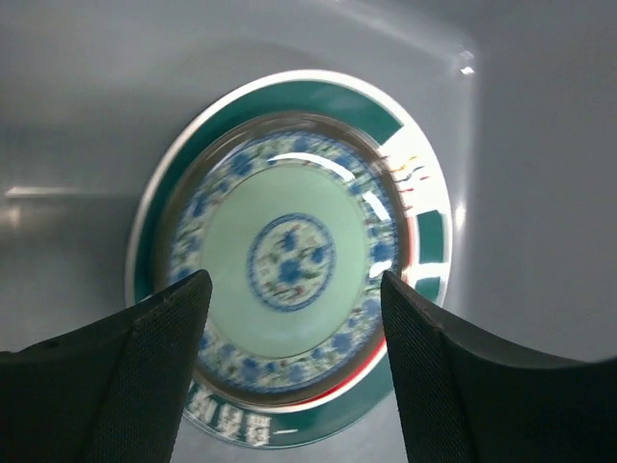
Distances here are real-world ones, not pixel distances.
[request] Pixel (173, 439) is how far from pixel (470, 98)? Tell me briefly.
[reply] 0.293 metres
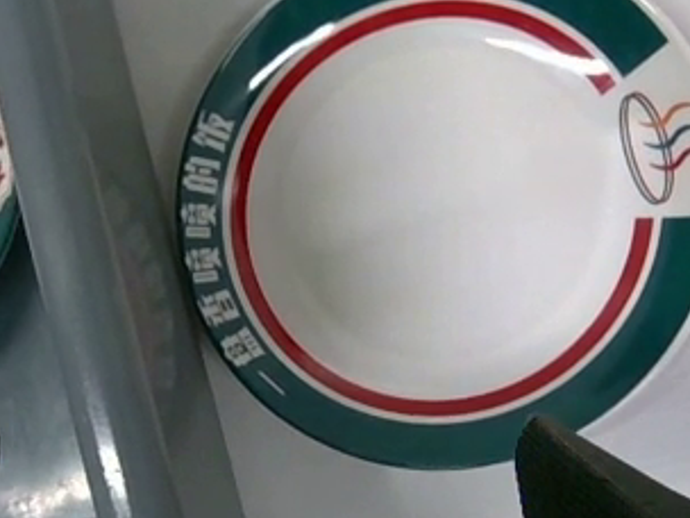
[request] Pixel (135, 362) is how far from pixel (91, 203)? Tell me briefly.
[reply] 0.044 metres
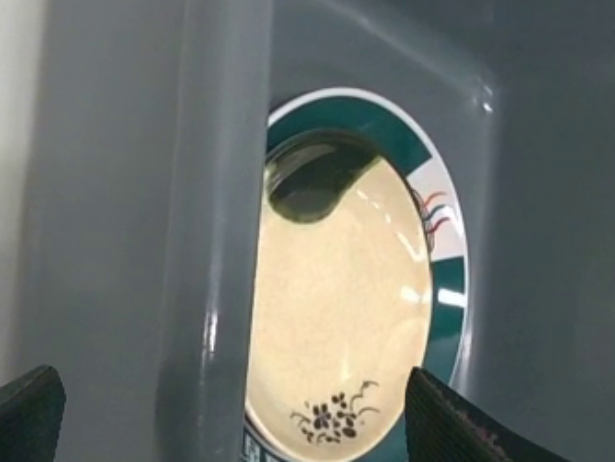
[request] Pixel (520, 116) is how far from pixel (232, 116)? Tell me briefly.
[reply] 0.365 metres
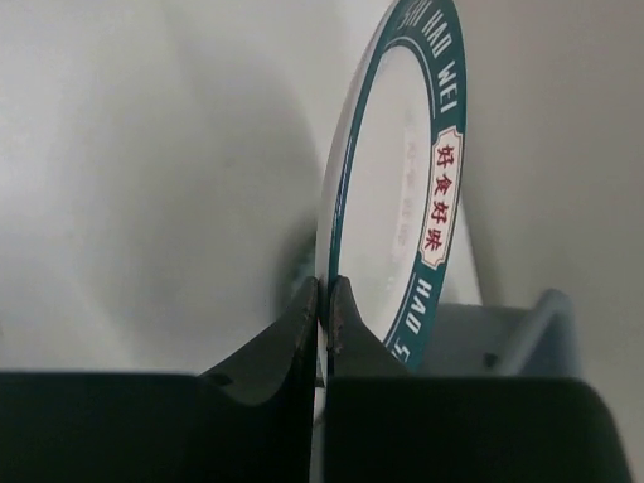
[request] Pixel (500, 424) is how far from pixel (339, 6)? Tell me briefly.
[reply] 0.438 metres
